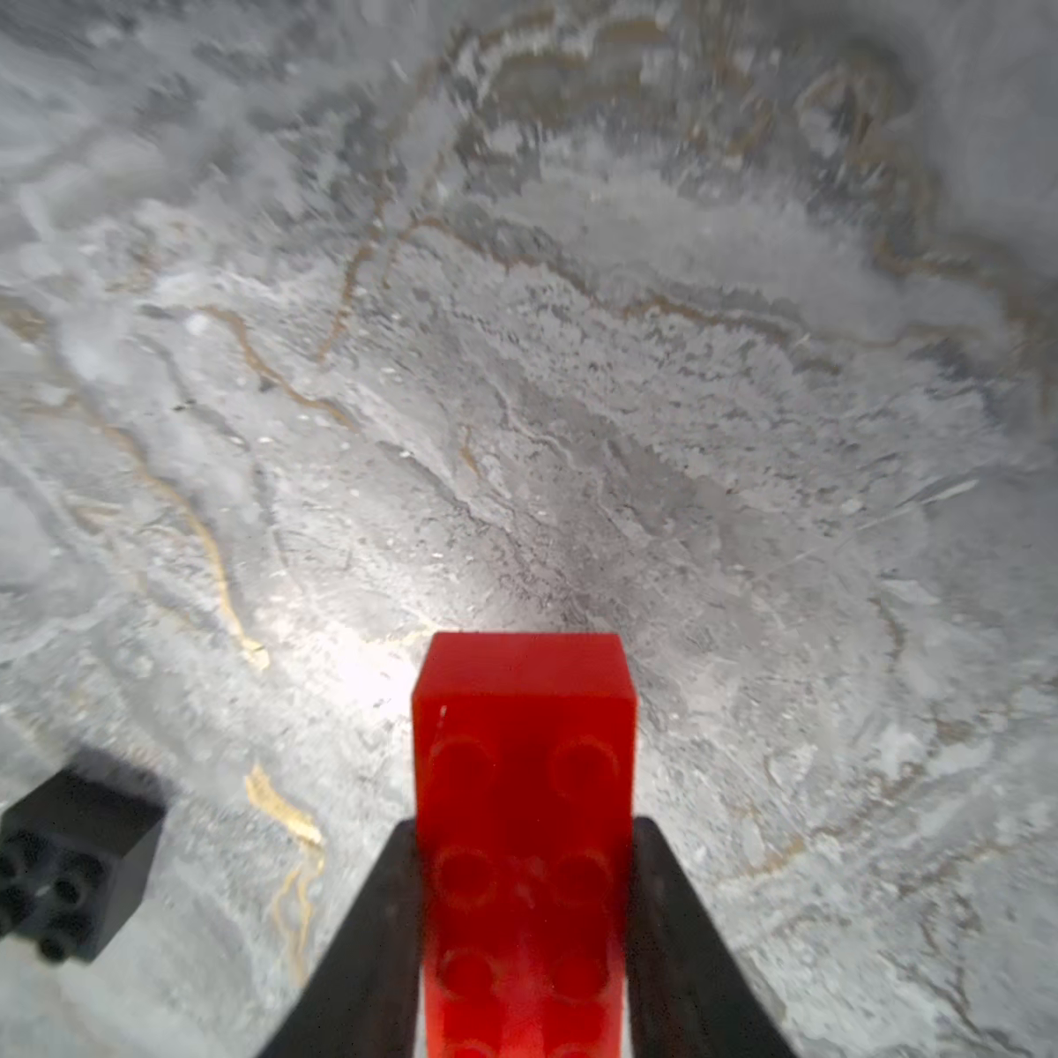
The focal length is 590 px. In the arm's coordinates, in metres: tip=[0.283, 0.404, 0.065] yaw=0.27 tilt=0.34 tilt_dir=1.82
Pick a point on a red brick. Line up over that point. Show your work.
Red brick: pixel (521, 722)
Where the gripper would land: (535, 855)
Error right in the image ≈ -0.002 m
Error up in the image ≈ 0.026 m
Image right, in the arm's axes = (cos(yaw), sin(yaw)) = (cos(0.27), sin(0.27)) = (0.964, 0.267)
Image up, in the arm's axes = (-sin(yaw), cos(yaw)) = (-0.267, 0.964)
Move = error right × image right + error up × image up = -0.002 × (0.964, 0.267) + 0.026 × (-0.267, 0.964) = (-0.009, 0.025) m
Target = tip + move = (0.283, 0.404) + (-0.009, 0.025) = (0.274, 0.429) m
Length of the move = √((-0.009)² + 0.025²) = 0.027 m
Lined up before the move (within 0.02 m)? 0.027 ≥ 0.02, so no
